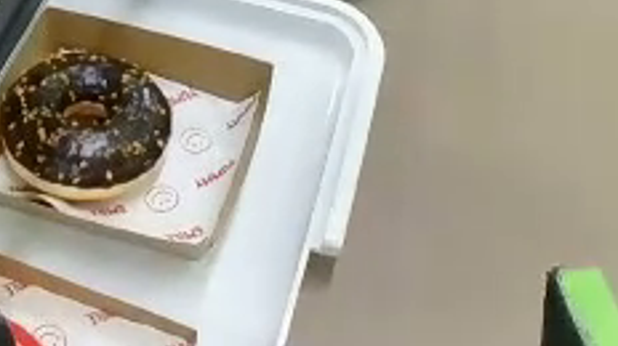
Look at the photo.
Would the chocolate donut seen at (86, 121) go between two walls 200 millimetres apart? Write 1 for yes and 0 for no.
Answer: 1
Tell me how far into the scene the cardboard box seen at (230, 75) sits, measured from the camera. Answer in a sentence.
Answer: It's roughly 557 millimetres from the lens.
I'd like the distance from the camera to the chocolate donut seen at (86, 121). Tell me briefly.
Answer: 518 millimetres, roughly.
